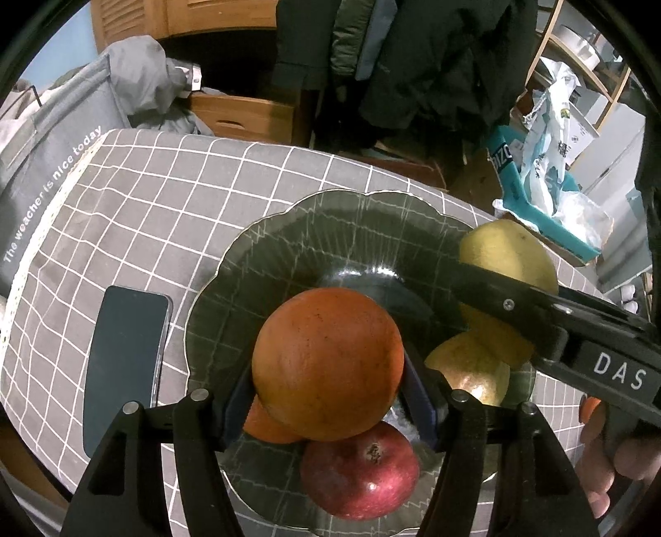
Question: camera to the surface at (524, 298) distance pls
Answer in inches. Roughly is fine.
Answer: 3in

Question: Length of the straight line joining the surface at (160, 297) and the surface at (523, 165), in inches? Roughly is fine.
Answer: 24in

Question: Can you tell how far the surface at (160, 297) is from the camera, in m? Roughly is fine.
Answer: 0.17m

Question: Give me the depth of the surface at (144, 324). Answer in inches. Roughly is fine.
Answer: 6in

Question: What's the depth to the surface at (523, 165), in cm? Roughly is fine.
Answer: 37cm

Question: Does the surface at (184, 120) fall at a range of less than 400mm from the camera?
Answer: No

